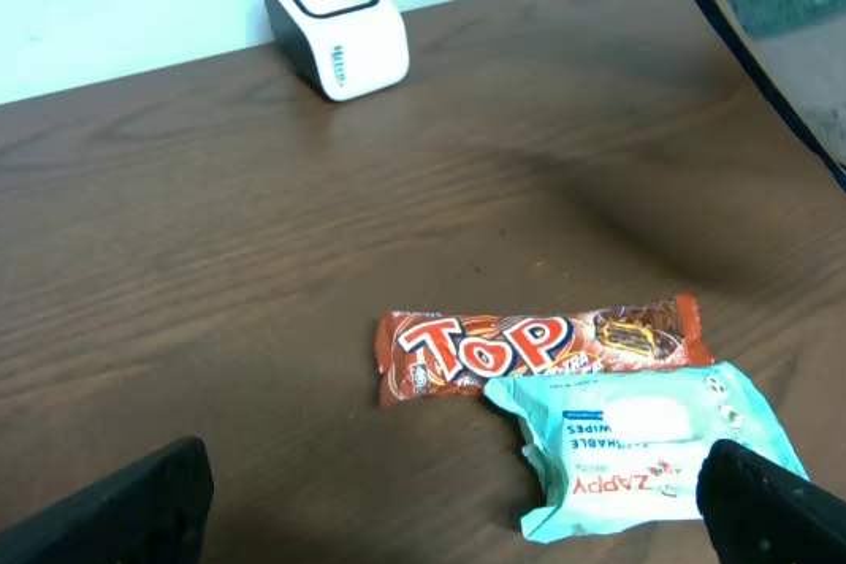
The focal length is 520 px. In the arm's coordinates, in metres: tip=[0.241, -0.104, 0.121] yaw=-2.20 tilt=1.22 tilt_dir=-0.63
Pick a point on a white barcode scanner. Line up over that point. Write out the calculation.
White barcode scanner: at (341, 37)
Spot straight below the gripper: below the image
Offset right in the image ≈ -0.091 m
Offset up in the image ≈ 0.388 m
Image right, in the arm's axes = (cos(yaw), sin(yaw)) = (cos(-2.20), sin(-2.20)) = (-0.589, -0.808)
Image up, in the arm's axes = (-sin(yaw), cos(yaw)) = (0.808, -0.589)
Move = offset right × image right + offset up × image up = -0.091 × (-0.589, -0.808) + 0.388 × (0.808, -0.589) = (0.367, -0.155) m
New position = tip + move = (0.241, -0.104) + (0.367, -0.155) = (0.608, -0.259) m
Length of the move = √(0.367² + (-0.155)²) = 0.398 m
Lined up to begin with (within 0.02 m)? 0.398 ≥ 0.02, so no
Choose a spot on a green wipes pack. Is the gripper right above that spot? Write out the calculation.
Green wipes pack: at (623, 430)
Spot straight below the gripper: below the image
Offset right in the image ≈ 0.073 m
Offset up in the image ≈ 0.062 m
Image right, in the arm's axes = (cos(yaw), sin(yaw)) = (cos(-2.20), sin(-2.20)) = (-0.589, -0.808)
Image up, in the arm's axes = (-sin(yaw), cos(yaw)) = (0.808, -0.589)
Move = offset right × image right + offset up × image up = 0.073 × (-0.589, -0.808) + 0.062 × (0.808, -0.589) = (0.007, -0.096) m
New position = tip + move = (0.241, -0.104) + (0.007, -0.096) = (0.248, -0.200) m
Length of the move = √(0.007² + (-0.096)²) = 0.096 m
Lined up (within 0.02 m)? 0.096 ≥ 0.02, so no
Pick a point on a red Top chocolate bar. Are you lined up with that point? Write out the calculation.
Red Top chocolate bar: at (439, 350)
Spot straight below the gripper: below the image
Offset right in the image ≈ -0.004 m
Offset up in the image ≈ 0.113 m
Image right, in the arm's axes = (cos(yaw), sin(yaw)) = (cos(-2.20), sin(-2.20)) = (-0.589, -0.808)
Image up, in the arm's axes = (-sin(yaw), cos(yaw)) = (0.808, -0.589)
Move = offset right × image right + offset up × image up = -0.004 × (-0.589, -0.808) + 0.113 × (0.808, -0.589) = (0.094, -0.063) m
New position = tip + move = (0.241, -0.104) + (0.094, -0.063) = (0.335, -0.167) m
Length of the move = √(0.094² + (-0.063)²) = 0.113 m
Lined up (within 0.02 m)? 0.113 ≥ 0.02, so no
